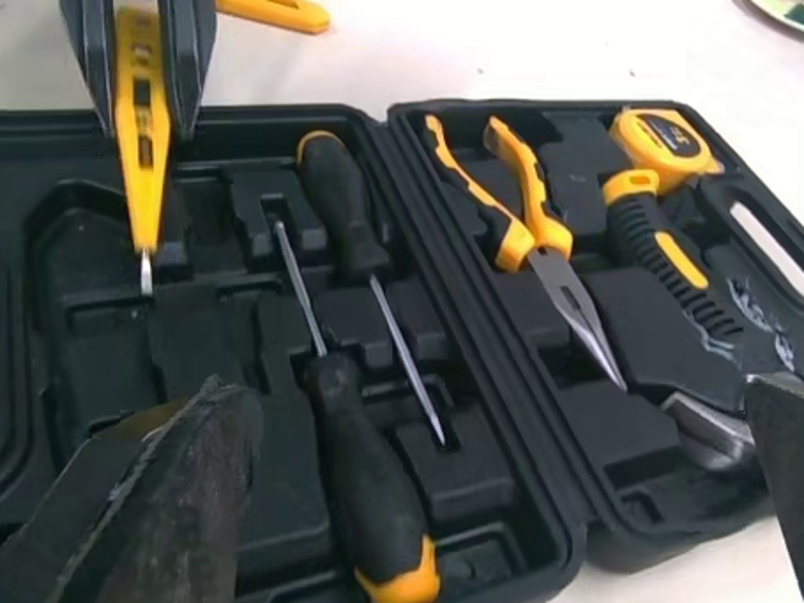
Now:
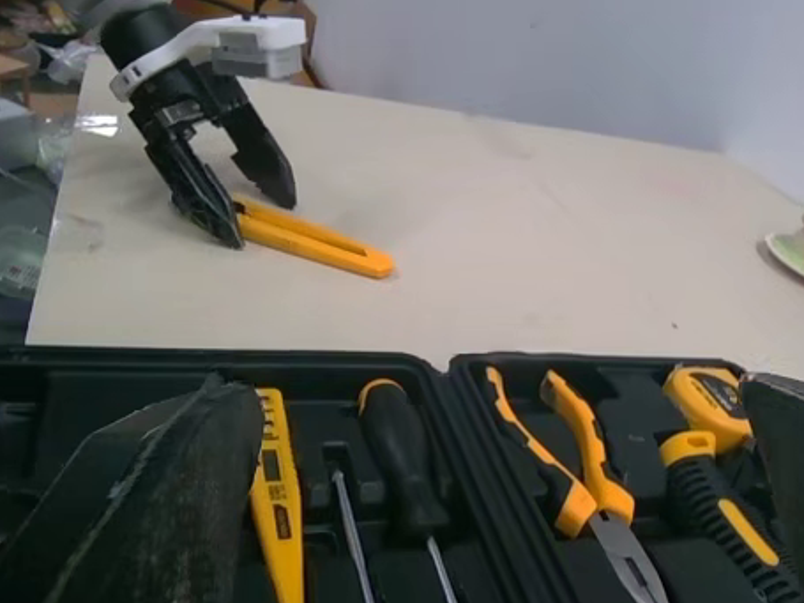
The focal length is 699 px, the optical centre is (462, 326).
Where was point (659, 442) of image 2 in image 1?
[602, 182]
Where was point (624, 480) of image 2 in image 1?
[564, 217]
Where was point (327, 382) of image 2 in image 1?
[263, 138]
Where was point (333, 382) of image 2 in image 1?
[269, 138]
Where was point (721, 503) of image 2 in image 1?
[658, 235]
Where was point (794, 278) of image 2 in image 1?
[763, 19]
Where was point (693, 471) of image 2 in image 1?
[633, 207]
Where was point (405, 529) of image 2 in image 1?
[348, 271]
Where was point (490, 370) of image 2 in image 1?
[430, 118]
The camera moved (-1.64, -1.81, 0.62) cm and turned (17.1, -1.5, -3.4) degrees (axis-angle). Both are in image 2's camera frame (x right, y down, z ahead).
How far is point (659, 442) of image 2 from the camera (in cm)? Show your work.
In image 1: (602, 182)
Lens distortion: small
Without the rotation = (602, 182) rotated by (-17.1, 1.5, 3.4) degrees = (621, 402)
Parallax in y = 402 - 442 = -40 px
Pixels from centre = 402 - 326 = 76 px
Depth = (focal length * move down - pixels from centre * move ahead) / parallax = (699 * (-1.81) - 76 * 0.62) / (-40) = (-1265.19 - 47.12) / (-40) = -1312.31 / (-40) = 32.8 cm
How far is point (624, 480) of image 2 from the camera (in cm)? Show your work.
In image 1: (564, 217)
Lens distortion: small
Without the rotation = (564, 217) rotated by (-17.1, 1.5, 3.4) degrees = (583, 434)
Parallax in y = 434 - 480 = -46 px
Pixels from centre = 434 - 326 = 108 px
Depth = (focal length * move down - pixels from centre * move ahead) / parallax = (699 * (-1.81) - 108 * 0.62) / (-46) = (-1265.19 - 66.96) / (-46) = -1332.15 / (-46) = 29.0 cm
